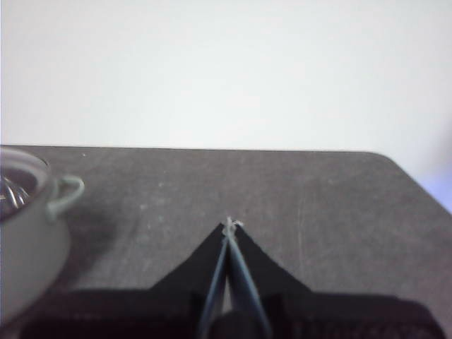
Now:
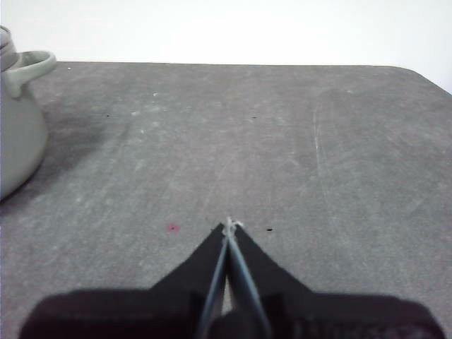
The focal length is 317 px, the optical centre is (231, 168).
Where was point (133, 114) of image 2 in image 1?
[141, 207]
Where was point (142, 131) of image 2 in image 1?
[149, 226]
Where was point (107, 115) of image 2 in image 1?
[119, 209]
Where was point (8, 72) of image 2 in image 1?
[48, 206]
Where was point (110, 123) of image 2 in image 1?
[121, 218]
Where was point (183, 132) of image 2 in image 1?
[185, 228]
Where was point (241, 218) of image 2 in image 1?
hidden
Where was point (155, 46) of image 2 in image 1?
[161, 135]
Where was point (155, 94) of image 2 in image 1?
[160, 185]
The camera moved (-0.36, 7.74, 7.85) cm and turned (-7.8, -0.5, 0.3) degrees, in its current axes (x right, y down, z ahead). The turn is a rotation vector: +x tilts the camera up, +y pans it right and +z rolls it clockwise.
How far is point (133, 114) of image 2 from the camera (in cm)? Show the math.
Same point in image 1: (141, 207)
Lens distortion: small
With the camera's turn undone = (141, 207) rotated by (7.8, 0.5, -0.3) degrees = (145, 164)
Parallax in y = 164 − 114 = 50 px
Pixels from centre = 164 − 168 = -4 px
Depth = (focal length × move down − pixels from centre × move ahead) ÷ parallax = (317 × 7.74 − (-4) × 7.85) ÷ 50 = (2453.58 − (-31.4)) ÷ 50 = 2484.98 ÷ 50 = 49.7 cm
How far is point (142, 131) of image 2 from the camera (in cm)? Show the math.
Same point in image 1: (149, 226)
Lens distortion: small
With the camera's turn undone = (149, 226) rotated by (7.8, 0.5, -0.3) degrees = (153, 183)
Parallax in y = 183 − 131 = 52 px
Pixels from centre = 183 − 168 = 15 px
Depth = (focal length × move down − pixels from centre × move ahead) ÷ parallax = (317 × 7.74 − 15 × 7.85) ÷ 52 = (2453.58 − 117.75) ÷ 52 = 2335.83 ÷ 52 = 44.9 cm
